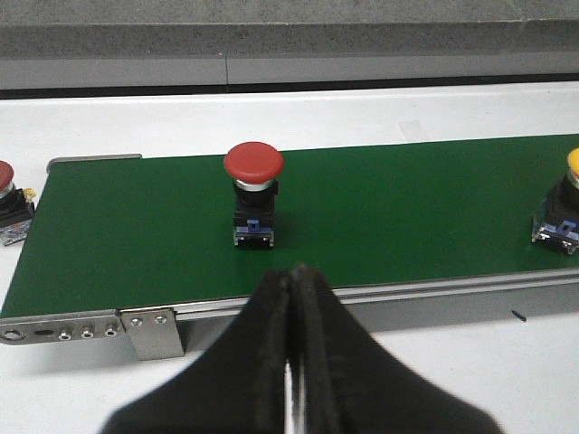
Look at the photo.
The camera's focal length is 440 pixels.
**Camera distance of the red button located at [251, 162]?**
~28.6 cm

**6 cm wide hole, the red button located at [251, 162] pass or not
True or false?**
true

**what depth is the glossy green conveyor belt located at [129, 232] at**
~33.6 cm

